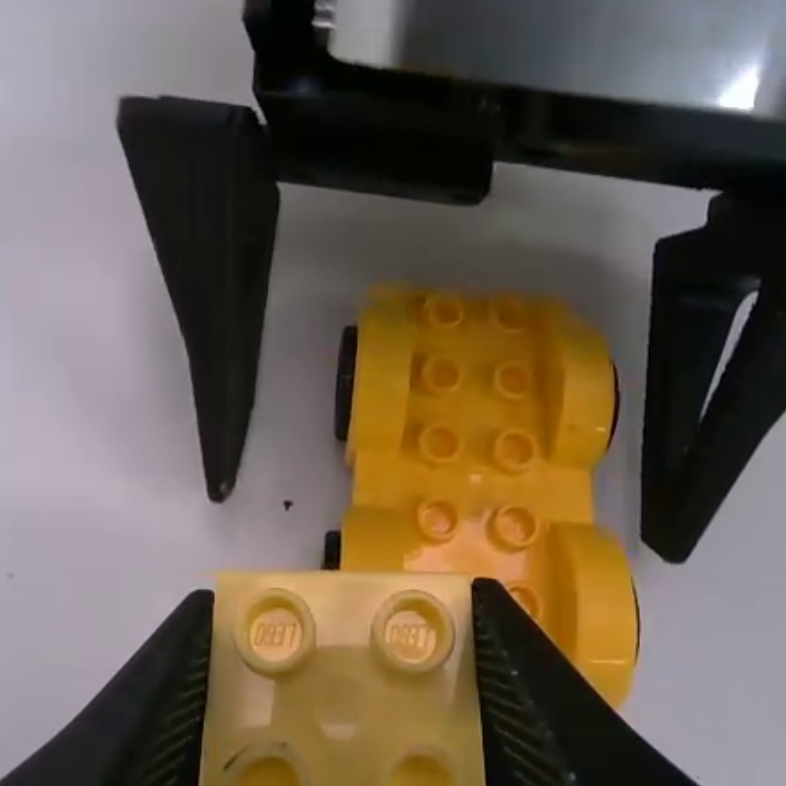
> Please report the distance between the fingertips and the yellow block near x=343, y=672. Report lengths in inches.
Around 0.5 in to the yellow block near x=343, y=672.
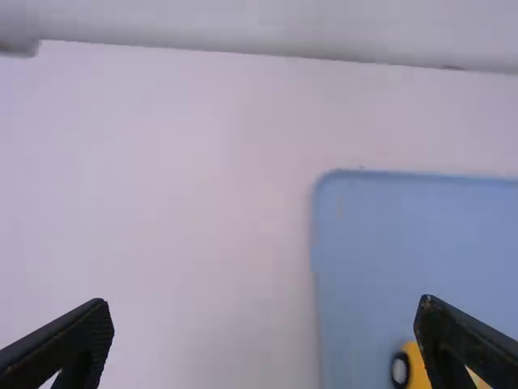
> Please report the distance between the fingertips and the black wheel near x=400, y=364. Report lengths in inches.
Around 9.0 in to the black wheel near x=400, y=364.
